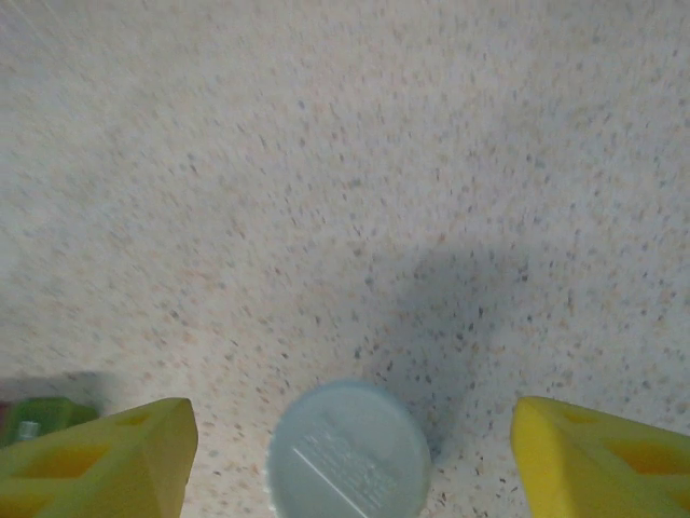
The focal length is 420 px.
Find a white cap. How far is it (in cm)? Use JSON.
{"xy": [348, 453], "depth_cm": 10.2}
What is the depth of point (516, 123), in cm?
24.3
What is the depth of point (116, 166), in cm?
27.2
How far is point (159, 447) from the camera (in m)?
0.08
